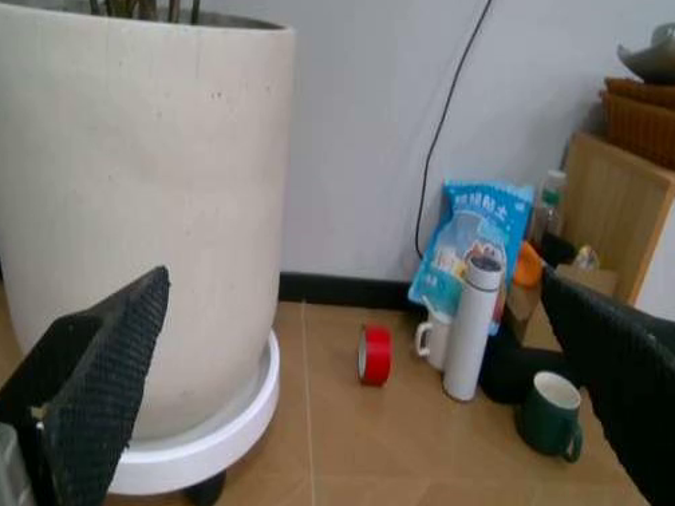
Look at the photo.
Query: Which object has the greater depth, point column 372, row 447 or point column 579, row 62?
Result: point column 579, row 62
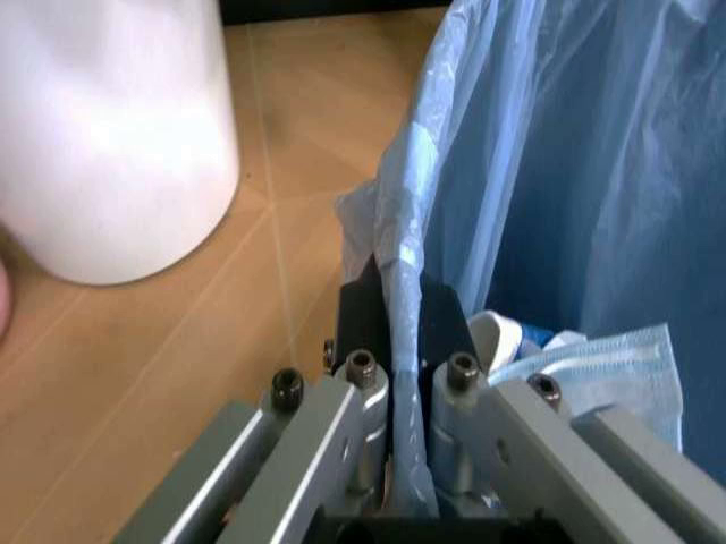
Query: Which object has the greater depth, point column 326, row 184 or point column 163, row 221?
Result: point column 326, row 184
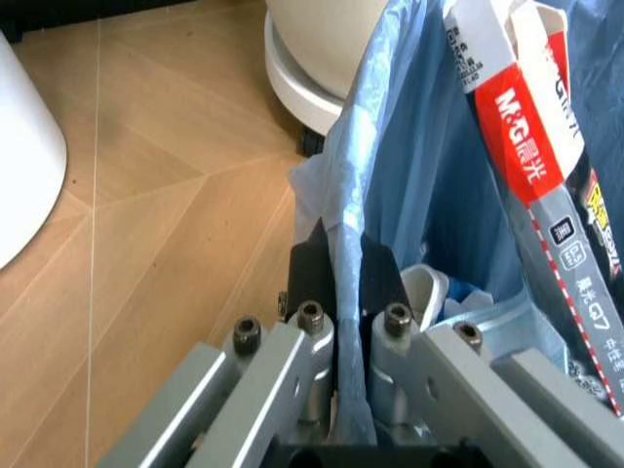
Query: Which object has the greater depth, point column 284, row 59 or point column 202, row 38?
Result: point column 202, row 38
